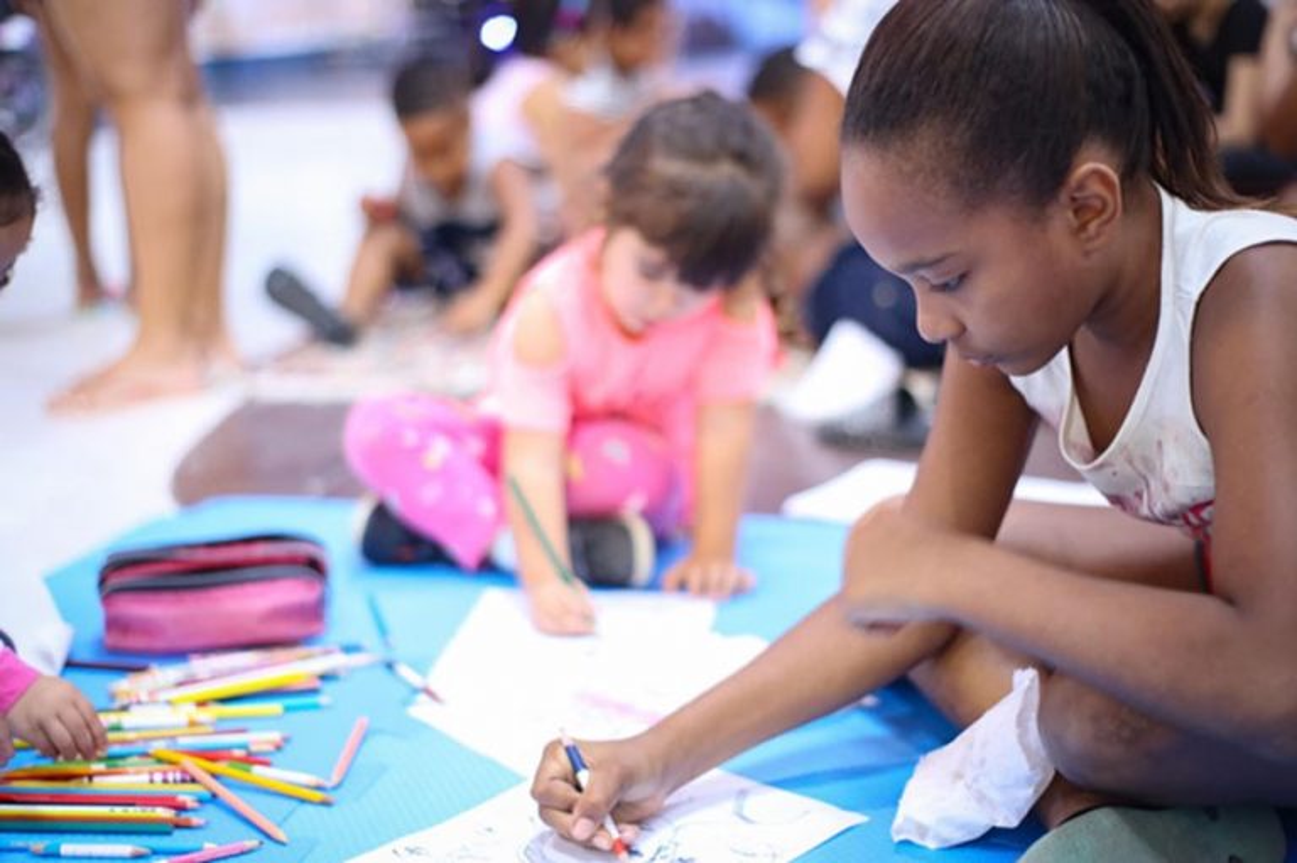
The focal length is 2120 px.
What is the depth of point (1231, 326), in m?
1.448
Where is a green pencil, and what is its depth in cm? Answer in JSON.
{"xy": [541, 534], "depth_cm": 201.2}
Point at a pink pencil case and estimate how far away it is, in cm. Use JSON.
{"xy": [213, 593], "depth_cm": 190.0}
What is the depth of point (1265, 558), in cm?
141.2
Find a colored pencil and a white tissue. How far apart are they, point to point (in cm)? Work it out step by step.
Colored pencil: pixel (247, 777), depth: about 166.7 cm
White tissue: pixel (980, 774), depth: about 160.1 cm
Gap across the image: about 56.7 cm
Depth gap = 166.7 - 160.1 = 6.6 cm
Straight-line distance = sqrt(gap across the image^2 + depth gap^2) = sqrt(56.7^2 + 6.6^2) = 57.1 cm
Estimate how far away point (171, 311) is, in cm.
286.0
